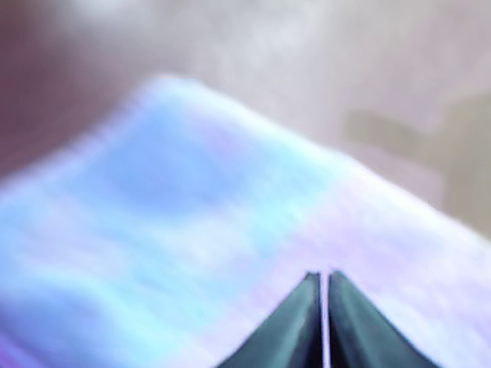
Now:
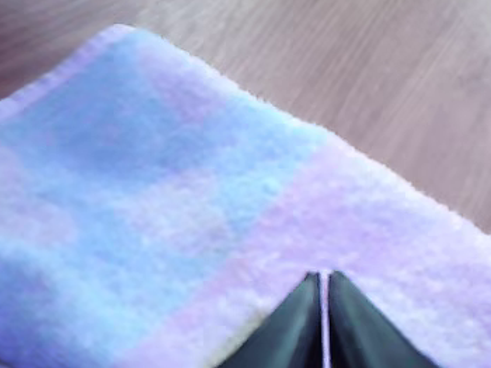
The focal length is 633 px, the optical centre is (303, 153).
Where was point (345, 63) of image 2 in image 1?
[385, 90]
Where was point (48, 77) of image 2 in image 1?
[113, 127]
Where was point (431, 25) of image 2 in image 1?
[474, 45]
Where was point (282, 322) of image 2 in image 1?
on the gripper
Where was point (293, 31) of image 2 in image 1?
[336, 63]
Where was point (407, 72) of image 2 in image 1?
[446, 93]
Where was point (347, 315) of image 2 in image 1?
on the gripper
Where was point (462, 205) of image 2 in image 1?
out of view
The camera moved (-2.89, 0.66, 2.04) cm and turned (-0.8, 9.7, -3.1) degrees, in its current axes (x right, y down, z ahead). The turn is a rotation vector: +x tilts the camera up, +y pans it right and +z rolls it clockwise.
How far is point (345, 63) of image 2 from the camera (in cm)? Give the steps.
In image 1: (385, 90)
Lens distortion: small
Corrected for the turn = (385, 90) rotated by (0.8, -9.7, 3.1) degrees = (281, 83)
Disparity in x = 281 - 345 = -64 px
Pixels from centre = 281 - 303 = -22 px
Depth = (focal length * move right - pixels from centre * move ahead) / disparity = (633 * (-2.89) - (-22) * 2.04) / (-64) = (-1829.37 - (-44.88)) / (-64) = -1784.49 / (-64) = 27.9 cm
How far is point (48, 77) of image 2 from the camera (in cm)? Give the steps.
In image 1: (113, 127)
Lens distortion: small
Corrected for the turn = (113, 127) rotated by (0.8, -9.7, 3.1) degrees = (-9, 102)
Disparity in x = -9 - 48 = -57 px
Pixels from centre = -9 - 303 = -312 px
Depth = (focal length * move right - pixels from centre * move ahead) / disparity = (633 * (-2.89) - (-312) * 2.04) / (-57) = (-1829.37 - (-636.48)) / (-57) = -1192.89 / (-57) = 20.9 cm
